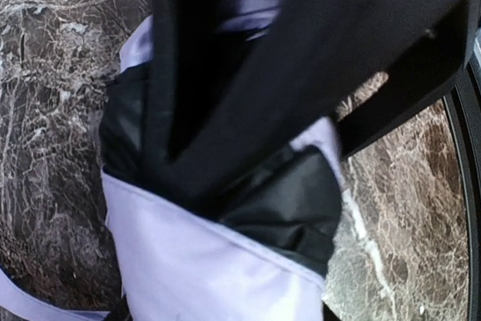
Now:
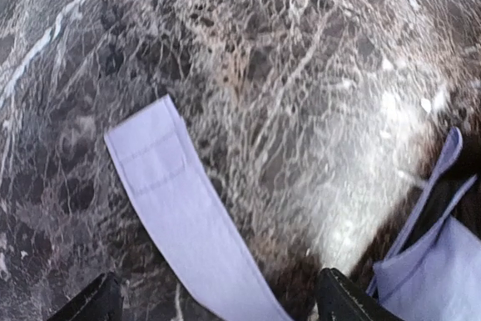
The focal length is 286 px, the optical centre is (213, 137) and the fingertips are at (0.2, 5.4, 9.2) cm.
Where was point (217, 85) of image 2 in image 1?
out of view
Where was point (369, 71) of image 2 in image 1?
[51, 110]
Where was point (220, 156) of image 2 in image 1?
out of view
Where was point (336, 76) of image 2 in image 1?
[30, 131]
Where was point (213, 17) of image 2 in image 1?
out of view
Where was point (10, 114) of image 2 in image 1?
out of view
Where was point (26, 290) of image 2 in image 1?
out of view
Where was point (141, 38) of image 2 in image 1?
out of view
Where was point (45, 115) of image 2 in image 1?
out of view
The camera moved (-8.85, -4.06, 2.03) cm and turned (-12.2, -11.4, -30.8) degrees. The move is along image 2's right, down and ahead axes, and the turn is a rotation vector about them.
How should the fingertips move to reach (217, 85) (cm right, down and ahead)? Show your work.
Same point in image 1: out of view, so can't triangulate
Depth by eye ~ 10.2 cm
Right of the camera = (x - centre x) * depth / focal length = (217 - 213) * 10.2 / 286 = 0.1 cm
Down from the camera = (y - centre y) * depth / focal length = (85 - 137) * 10.2 / 286 = -1.9 cm
From the fingertips = (right, down, depth) - fingertips = (0.1, -1.9, 10.2) - (0.2, 5.4, 9.2) = (-0.1, -7.3, 1.0) cm
Is that point where the fingertips would close? no
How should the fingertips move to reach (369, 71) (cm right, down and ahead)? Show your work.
Same point in image 1: (51, 110)
Lens distortion: too large to triangulate
Depth by eye ~ 9.8 cm
Right of the camera ~ 6.0 cm
Down from the camera ~ -2.5 cm
From the fingertips = (right, down, depth) - fingertips = (6.0, -2.5, 9.8) - (0.2, 5.4, 9.2) = (5.8, -7.9, 0.6) cm
Is that point where the fingertips would close? no
